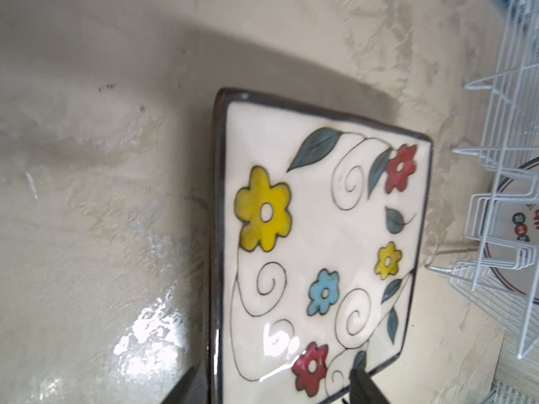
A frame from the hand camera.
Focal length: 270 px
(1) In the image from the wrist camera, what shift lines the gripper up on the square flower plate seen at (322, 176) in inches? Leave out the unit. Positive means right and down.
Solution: [1.1, -1.5]
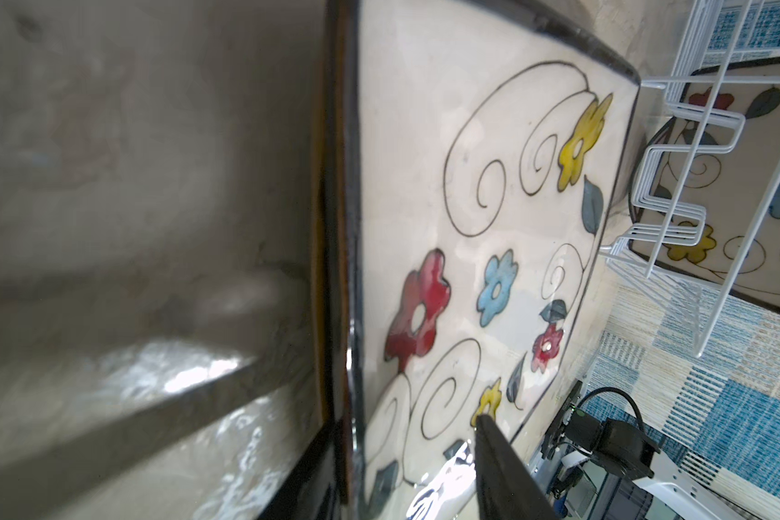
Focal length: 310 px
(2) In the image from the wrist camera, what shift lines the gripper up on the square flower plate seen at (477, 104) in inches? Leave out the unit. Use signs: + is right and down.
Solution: [0.7, -3.4]
